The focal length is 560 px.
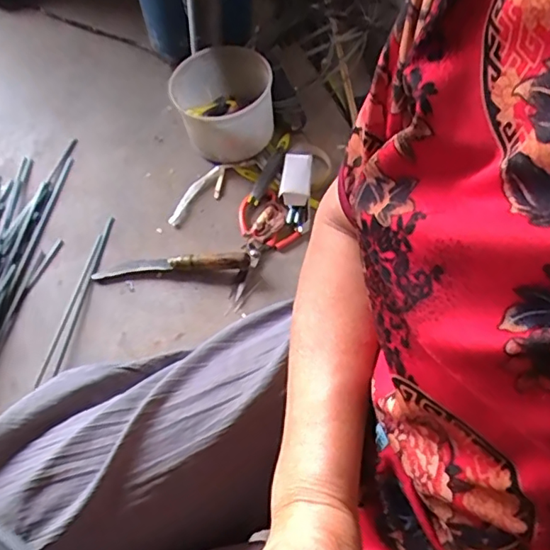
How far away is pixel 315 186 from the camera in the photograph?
36.79 inches

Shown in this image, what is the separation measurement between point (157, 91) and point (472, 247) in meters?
0.944

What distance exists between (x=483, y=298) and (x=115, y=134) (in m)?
0.886

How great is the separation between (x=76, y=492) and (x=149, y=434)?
5.7 centimetres

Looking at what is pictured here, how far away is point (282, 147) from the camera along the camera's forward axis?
96.4 cm

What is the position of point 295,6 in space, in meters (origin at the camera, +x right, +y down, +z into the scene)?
(0.042, -0.557, 1.163)

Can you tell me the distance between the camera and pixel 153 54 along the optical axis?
3.633 feet

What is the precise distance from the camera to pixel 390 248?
0.255 m

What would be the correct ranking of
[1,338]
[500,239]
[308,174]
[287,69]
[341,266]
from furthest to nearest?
[287,69] > [308,174] > [1,338] > [341,266] > [500,239]

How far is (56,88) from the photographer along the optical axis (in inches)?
41.97

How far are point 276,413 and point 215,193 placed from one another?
1.871 ft

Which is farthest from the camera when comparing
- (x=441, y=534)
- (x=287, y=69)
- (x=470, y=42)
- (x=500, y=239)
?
(x=287, y=69)

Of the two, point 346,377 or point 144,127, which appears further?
point 144,127

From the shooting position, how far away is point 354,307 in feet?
1.195

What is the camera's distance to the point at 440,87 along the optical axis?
9.55 inches

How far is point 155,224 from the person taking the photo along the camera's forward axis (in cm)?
88.5

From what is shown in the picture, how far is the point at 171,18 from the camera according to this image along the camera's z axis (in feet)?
3.548

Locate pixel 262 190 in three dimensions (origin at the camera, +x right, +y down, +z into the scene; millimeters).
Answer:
(-20, -136, 901)

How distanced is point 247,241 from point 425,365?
63.5cm

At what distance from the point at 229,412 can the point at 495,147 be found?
0.248m

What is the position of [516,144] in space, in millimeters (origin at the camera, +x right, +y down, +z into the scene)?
(96, -52, 224)

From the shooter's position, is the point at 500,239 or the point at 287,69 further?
the point at 287,69

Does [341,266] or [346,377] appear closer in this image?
[346,377]
